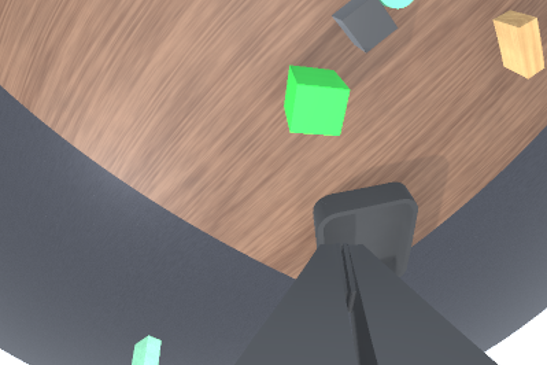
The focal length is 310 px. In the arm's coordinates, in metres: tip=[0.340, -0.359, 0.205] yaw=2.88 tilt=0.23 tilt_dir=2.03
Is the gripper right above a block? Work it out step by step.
Block: pixel (315, 100)
Where the gripper would land: (278, 54)
Gap right in the picture ~ 0.029 m
Gap up in the picture ~ -0.026 m
Picture right, in the arm's axes = (cos(yaw), sin(yaw)) = (cos(2.88), sin(2.88)) = (-0.966, 0.259)
Picture up, in the arm's axes = (-sin(yaw), cos(yaw)) = (-0.259, -0.966)
Move = gap right * picture right + gap up * picture up = 0.029 * (-0.966, 0.259) + (-0.026) * (-0.259, -0.966) = (-0.021, 0.033) m
Goal = tip + move = (0.340, -0.359) + (-0.021, 0.033) = (0.319, -0.326) m
Distance to move = sqrt((-0.021)**2 + 0.033**2) = 0.039 m
Lined up (within 0.02 m)? 0.039 >= 0.02, so no
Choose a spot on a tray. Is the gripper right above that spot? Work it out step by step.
Tray: pixel (373, 225)
Where the gripper would land: (278, 54)
Gap right in the picture ~ 0.138 m
Gap up in the picture ~ -0.244 m
Picture right, in the arm's axes = (cos(yaw), sin(yaw)) = (cos(2.88), sin(2.88)) = (-0.966, 0.259)
Picture up, in the arm's axes = (-sin(yaw), cos(yaw)) = (-0.259, -0.966)
Move = gap right * picture right + gap up * picture up = 0.138 * (-0.966, 0.259) + (-0.244) * (-0.259, -0.966) = (-0.070, 0.271) m
Goal = tip + move = (0.340, -0.359) + (-0.070, 0.271) = (0.270, -0.088) m
Distance to move = sqrt((-0.070)**2 + 0.271**2) = 0.280 m
Lined up (within 0.02 m)? 0.280 >= 0.02, so no
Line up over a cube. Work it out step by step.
Cube: pixel (365, 21)
Where the gripper would land: (278, 54)
Gap right in the picture ~ 0.074 m
Gap up in the picture ~ 0.041 m
Picture right, in the arm's axes = (cos(yaw), sin(yaw)) = (cos(2.88), sin(2.88)) = (-0.966, 0.259)
Picture up, in the arm's axes = (-sin(yaw), cos(yaw)) = (-0.259, -0.966)
Move = gap right * picture right + gap up * picture up = 0.074 * (-0.966, 0.259) + 0.041 * (-0.259, -0.966) = (-0.082, -0.020) m
Goal = tip + move = (0.340, -0.359) + (-0.082, -0.020) = (0.258, -0.379) m
Distance to move = sqrt((-0.082)**2 + (-0.020)**2) = 0.084 m
Already lined up (within 0.02 m)? 0.084 >= 0.02, so no
